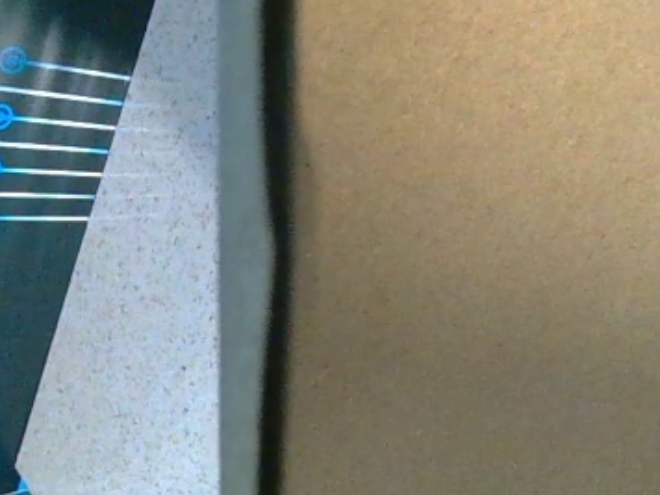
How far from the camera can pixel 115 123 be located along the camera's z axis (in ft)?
1.617

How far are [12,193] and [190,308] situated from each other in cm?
14.6

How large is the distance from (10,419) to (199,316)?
0.254 metres

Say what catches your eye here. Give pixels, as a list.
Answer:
- thin cardboard panel (533, 210)

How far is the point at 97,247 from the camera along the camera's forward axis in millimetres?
515

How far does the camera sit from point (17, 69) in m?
0.422

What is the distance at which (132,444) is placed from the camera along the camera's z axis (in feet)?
1.641

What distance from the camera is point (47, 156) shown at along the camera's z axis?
18.48 inches

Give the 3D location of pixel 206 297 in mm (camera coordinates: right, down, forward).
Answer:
(-77, 31, 443)

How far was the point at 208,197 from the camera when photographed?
1.435 feet

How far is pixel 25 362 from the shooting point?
0.556 metres

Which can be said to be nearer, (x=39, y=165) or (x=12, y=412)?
(x=39, y=165)

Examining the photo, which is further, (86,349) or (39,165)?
(86,349)

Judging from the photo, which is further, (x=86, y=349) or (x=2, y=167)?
(x=86, y=349)

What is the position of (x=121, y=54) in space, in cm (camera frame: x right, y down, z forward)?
(-13.7, -12.7, 46.7)

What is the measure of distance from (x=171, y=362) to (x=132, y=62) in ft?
0.662

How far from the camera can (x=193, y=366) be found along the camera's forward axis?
1.490 ft

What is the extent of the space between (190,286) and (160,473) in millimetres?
137
